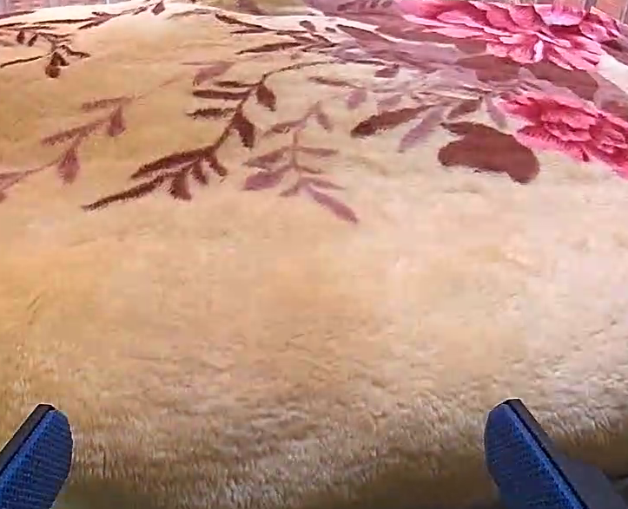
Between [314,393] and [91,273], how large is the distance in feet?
0.399

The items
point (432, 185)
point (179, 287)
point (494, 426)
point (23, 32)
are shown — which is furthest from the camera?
point (23, 32)

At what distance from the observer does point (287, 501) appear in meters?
0.191

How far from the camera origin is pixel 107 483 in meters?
0.180

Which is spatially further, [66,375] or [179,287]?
[179,287]

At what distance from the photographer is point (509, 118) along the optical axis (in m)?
0.497

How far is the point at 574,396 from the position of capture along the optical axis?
219mm

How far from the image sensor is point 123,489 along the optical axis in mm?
181

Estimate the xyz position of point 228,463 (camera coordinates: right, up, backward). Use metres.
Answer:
(-0.032, -0.079, -0.190)

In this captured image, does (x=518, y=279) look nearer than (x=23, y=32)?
Yes

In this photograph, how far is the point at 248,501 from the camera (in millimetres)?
189

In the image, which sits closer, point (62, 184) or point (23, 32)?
point (62, 184)

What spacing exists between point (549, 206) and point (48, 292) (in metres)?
0.341

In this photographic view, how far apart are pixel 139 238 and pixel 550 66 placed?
610 mm

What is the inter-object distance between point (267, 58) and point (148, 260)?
1.119ft

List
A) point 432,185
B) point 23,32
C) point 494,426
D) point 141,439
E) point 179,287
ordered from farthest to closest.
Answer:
point 23,32
point 432,185
point 179,287
point 141,439
point 494,426

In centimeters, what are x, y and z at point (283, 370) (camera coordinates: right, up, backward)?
(-1.2, -4.7, -21.2)

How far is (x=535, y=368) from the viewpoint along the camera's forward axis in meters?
0.224

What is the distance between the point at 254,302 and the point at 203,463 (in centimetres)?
7.9

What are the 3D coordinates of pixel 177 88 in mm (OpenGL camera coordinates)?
(-119, 148, -445)

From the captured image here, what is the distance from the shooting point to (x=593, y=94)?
608 millimetres

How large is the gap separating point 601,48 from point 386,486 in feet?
2.660

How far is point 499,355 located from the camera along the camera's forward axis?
0.744 feet
